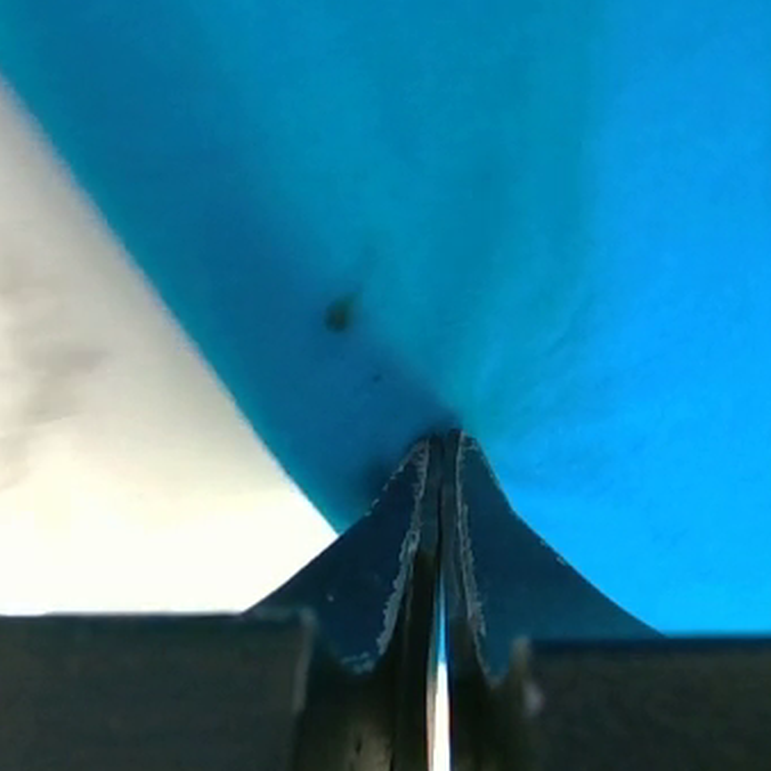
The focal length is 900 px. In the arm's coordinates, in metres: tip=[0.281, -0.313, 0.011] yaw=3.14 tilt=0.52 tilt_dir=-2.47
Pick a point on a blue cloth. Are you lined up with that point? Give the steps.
Blue cloth: at (696, 151)
Going straight down, the gripper lands at: (431, 452)
Error right in the picture ≈ 0.043 m
Error up in the picture ≈ 0.048 m
Picture right, in the arm's axes = (cos(yaw), sin(yaw)) = (cos(3.14), sin(3.14)) = (-1.000, 0.002)
Picture up, in the arm's axes = (-sin(yaw), cos(yaw)) = (-0.002, -1.000)
Move = error right × picture right + error up × picture up = 0.043 × (-1.000, 0.002) + 0.048 × (-0.002, -1.000) = (-0.043, -0.048) m
New position = tip + move = (0.281, -0.313) + (-0.043, -0.048) = (0.238, -0.361) m
Distance to move = √((-0.043)² + (-0.048)²) = 0.064 m
Lined up (within 0.02 m)? 0.064 ≥ 0.02, so no
